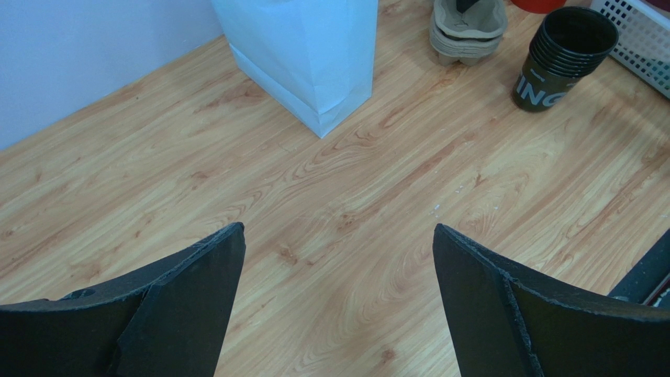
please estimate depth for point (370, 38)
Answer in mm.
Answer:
434 millimetres.
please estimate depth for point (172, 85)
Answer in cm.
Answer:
57.4 centimetres.
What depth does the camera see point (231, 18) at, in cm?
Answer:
44.3 centimetres.
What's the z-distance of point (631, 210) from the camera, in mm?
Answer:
452 millimetres.
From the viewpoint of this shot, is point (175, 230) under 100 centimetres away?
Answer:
Yes.
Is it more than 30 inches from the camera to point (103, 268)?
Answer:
No.
